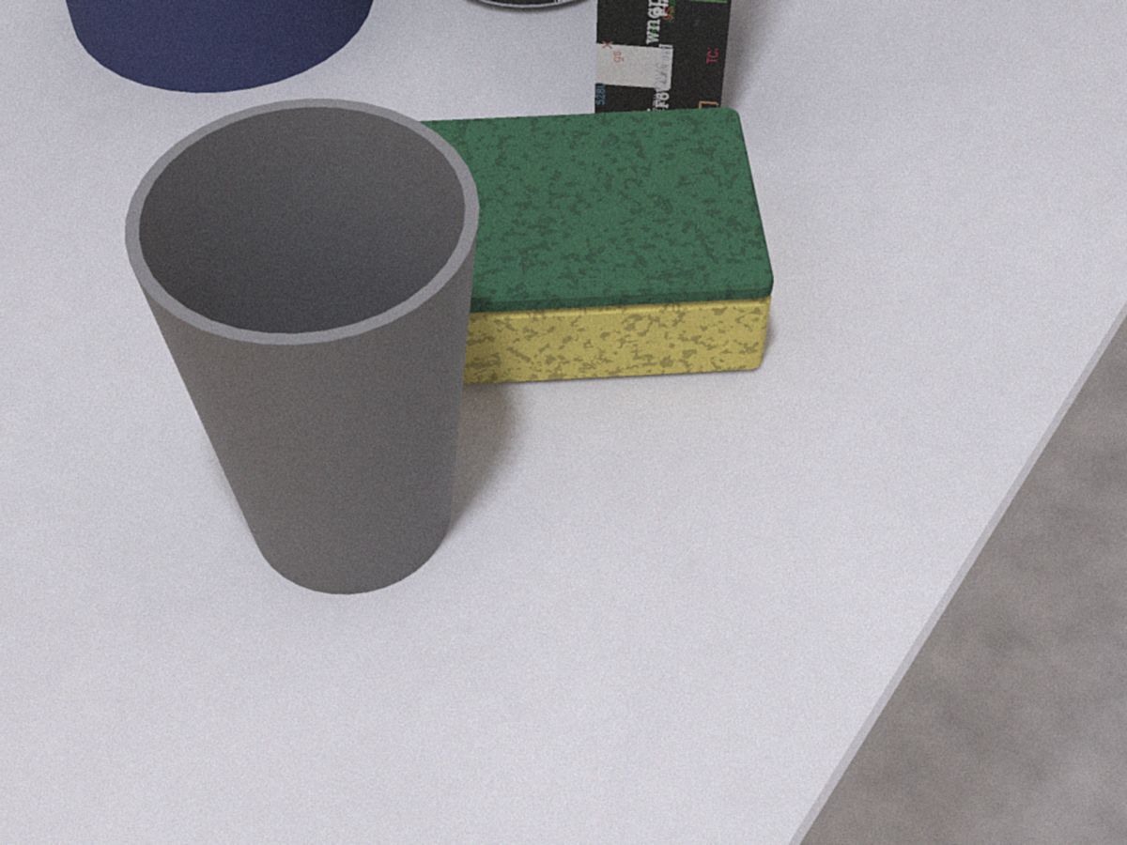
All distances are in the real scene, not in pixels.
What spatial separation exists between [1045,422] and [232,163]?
0.23m

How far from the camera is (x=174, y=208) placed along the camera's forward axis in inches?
14.54

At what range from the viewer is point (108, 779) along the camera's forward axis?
38.9 centimetres

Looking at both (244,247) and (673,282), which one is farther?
(673,282)

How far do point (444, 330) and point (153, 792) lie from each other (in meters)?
0.13

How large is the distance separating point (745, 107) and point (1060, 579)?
1.09 meters

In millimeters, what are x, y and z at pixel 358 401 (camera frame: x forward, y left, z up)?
(351, 44, 5)

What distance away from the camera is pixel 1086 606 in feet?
4.93

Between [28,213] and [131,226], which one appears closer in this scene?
[131,226]

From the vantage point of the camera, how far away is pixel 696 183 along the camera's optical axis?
18.39 inches

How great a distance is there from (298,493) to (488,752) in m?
0.08

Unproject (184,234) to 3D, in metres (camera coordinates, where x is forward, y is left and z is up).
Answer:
(0.375, 0.087, 0.043)

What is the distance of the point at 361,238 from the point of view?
402mm

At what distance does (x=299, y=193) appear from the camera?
1.286 feet

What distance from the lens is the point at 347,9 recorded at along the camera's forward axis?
55.6 centimetres

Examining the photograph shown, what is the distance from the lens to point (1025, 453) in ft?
1.49

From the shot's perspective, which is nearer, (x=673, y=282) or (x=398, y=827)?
(x=398, y=827)
